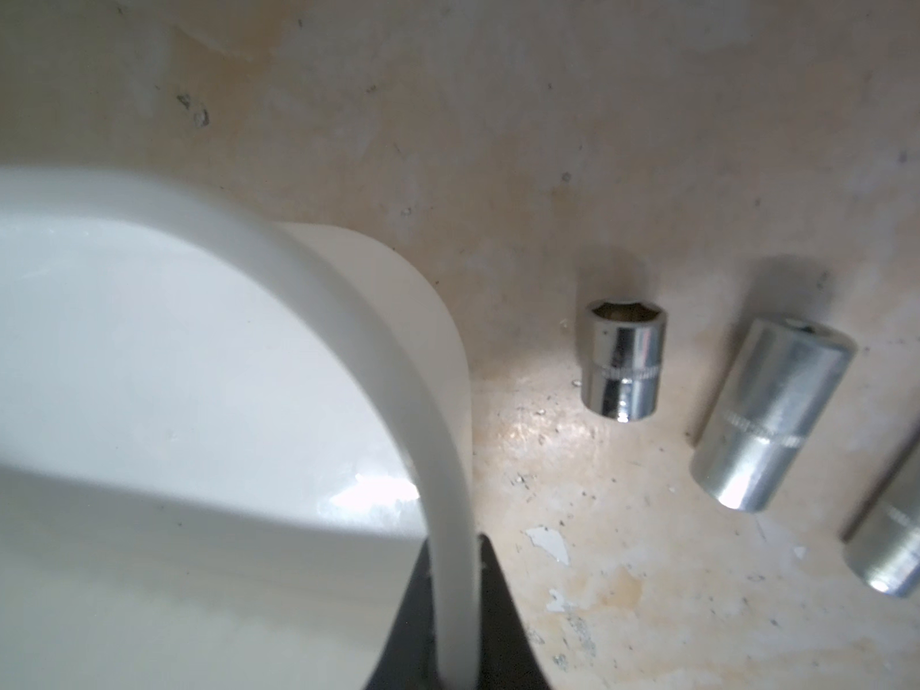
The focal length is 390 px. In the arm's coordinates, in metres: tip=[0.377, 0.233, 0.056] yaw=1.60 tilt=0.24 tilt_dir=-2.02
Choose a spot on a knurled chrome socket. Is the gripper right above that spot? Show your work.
Knurled chrome socket: at (621, 334)
Going straight down, the gripper lands at: (471, 449)
Error right in the picture: about 0.037 m
Error up in the picture: about 0.049 m
Picture right, in the arm's axes = (cos(yaw), sin(yaw)) = (cos(1.60), sin(1.60)) = (-0.029, 1.000)
Picture up, in the arm's axes = (-sin(yaw), cos(yaw)) = (-1.000, -0.029)
Move = error right * picture right + error up * picture up = 0.037 * (-0.029, 1.000) + 0.049 * (-1.000, -0.029) = (-0.050, 0.036) m
New position = tip + move = (0.377, 0.233) + (-0.050, 0.036) = (0.327, 0.269) m
Length of the move = sqrt((-0.050)^2 + 0.036^2) = 0.062 m
Lined up (within 0.02 m)? 0.062 >= 0.02, so no
